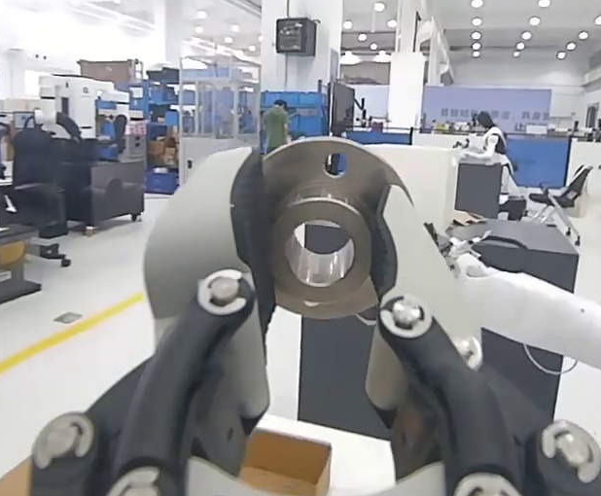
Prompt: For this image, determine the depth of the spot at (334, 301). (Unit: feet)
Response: The distance between the camera and the spot at (334, 301) comes out to 0.5 feet.

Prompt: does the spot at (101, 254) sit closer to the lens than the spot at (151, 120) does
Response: Yes.

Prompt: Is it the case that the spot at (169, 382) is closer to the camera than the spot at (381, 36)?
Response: Yes.

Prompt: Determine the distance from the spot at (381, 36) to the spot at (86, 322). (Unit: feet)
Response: distance from the spot at (381, 36) to the spot at (86, 322) is roughly 16.8 feet

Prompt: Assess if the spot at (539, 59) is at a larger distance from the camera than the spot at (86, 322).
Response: Yes.

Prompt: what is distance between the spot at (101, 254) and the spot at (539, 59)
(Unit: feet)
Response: The straight-line distance between the spot at (101, 254) and the spot at (539, 59) is 19.9 feet.

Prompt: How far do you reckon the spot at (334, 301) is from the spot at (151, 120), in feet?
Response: The estimated distance from the spot at (151, 120) to the spot at (334, 301) is 20.6 feet.

